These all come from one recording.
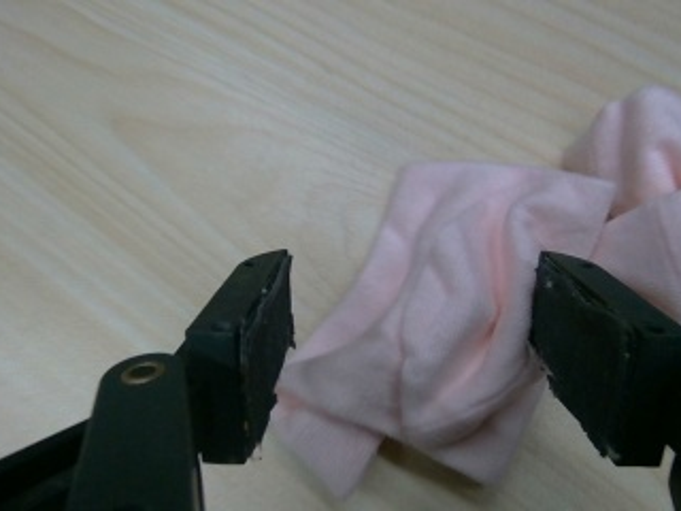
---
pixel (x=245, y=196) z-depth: 15 cm
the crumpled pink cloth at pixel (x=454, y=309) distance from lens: 10 cm
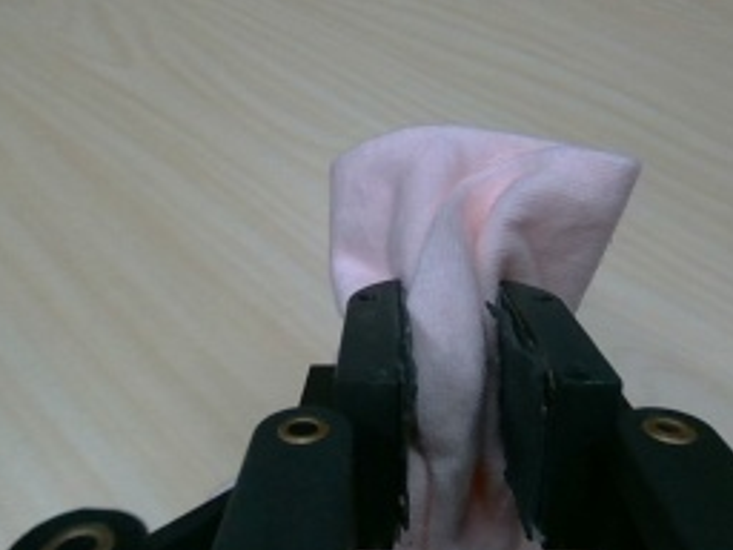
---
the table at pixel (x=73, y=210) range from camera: 28 cm
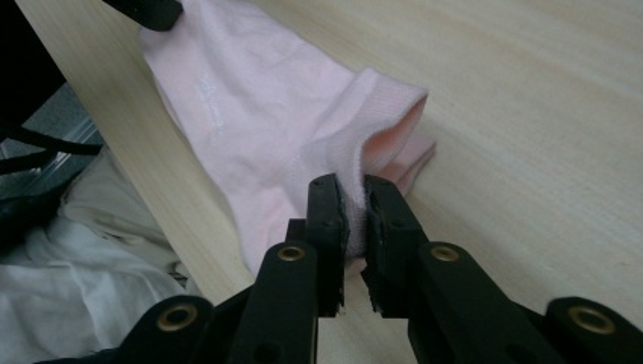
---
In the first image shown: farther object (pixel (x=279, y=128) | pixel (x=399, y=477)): pixel (x=279, y=128)
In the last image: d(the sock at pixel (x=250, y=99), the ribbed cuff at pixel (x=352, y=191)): 7 cm
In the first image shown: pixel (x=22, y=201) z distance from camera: 16 cm
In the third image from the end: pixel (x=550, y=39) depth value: 17 cm
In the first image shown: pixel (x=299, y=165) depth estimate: 15 cm
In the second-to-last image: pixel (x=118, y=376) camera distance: 23 cm
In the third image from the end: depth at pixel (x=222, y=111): 16 cm
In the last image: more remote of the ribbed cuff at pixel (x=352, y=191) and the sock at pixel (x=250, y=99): the sock
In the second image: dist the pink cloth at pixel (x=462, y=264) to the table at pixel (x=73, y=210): 23 cm
